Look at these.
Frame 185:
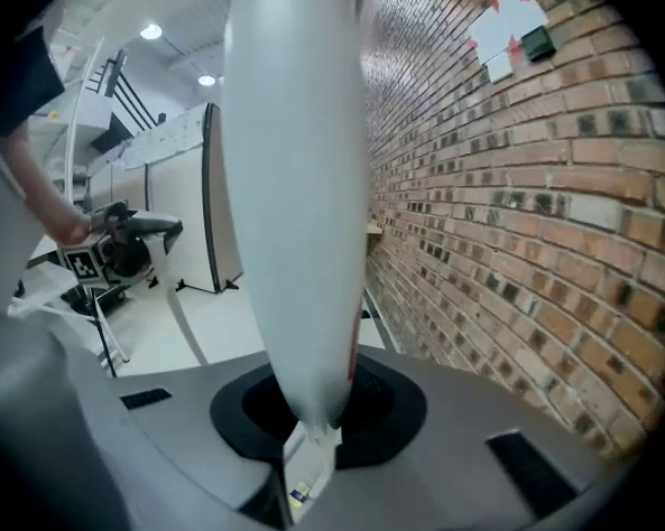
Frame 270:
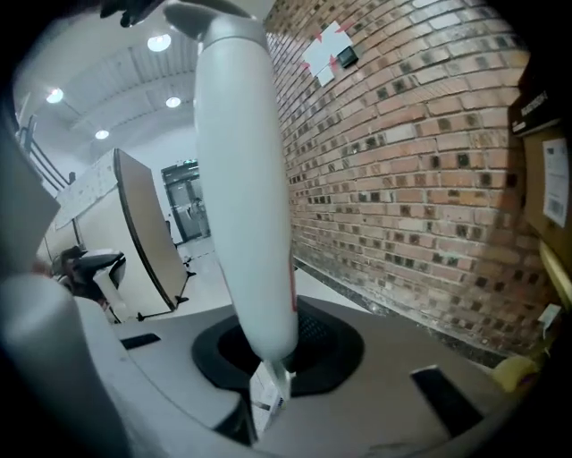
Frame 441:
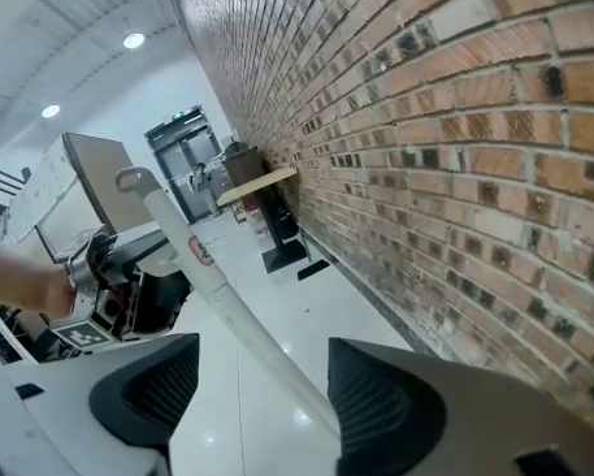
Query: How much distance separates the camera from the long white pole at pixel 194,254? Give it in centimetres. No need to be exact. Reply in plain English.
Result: Depth: 14 centimetres.
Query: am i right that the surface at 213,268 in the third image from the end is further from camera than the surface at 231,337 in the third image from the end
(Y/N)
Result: Y
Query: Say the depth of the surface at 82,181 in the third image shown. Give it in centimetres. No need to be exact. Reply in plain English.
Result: Looks like 91 centimetres.
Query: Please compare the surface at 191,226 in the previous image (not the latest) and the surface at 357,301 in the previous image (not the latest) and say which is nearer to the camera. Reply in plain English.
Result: Should be the surface at 357,301 in the previous image (not the latest).
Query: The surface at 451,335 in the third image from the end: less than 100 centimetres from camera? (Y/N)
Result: Y
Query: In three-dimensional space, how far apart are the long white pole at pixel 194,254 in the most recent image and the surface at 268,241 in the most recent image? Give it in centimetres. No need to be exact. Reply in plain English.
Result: About 193 centimetres, straight-line.
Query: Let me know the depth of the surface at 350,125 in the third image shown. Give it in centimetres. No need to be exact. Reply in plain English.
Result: Around 60 centimetres.
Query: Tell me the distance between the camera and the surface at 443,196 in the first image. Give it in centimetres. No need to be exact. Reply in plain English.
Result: It's about 60 centimetres away.
